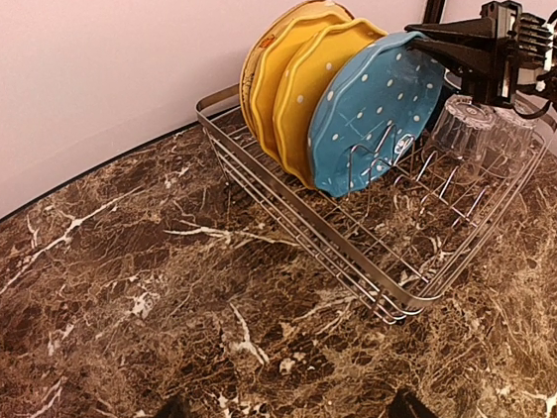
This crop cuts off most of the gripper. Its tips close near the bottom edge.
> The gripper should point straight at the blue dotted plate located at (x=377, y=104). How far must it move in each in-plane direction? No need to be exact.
Slide 3 in right and 3 in up.
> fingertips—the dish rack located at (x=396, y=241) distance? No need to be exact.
Distance is 12 in.
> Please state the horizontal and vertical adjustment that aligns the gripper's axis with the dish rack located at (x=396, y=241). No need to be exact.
It's 5 in right and 3 in down in the gripper's frame.
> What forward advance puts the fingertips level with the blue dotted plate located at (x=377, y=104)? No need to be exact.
Still 11 in.
